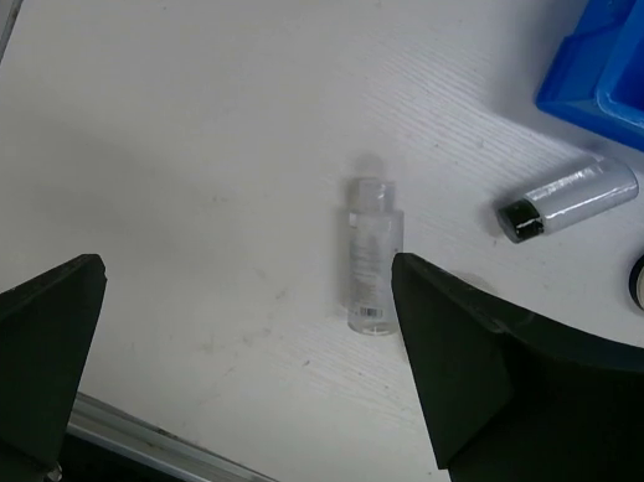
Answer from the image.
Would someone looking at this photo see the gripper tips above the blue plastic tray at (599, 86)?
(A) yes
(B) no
B
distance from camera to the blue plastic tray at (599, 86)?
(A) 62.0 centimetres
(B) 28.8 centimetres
B
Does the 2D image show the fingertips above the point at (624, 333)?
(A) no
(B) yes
B
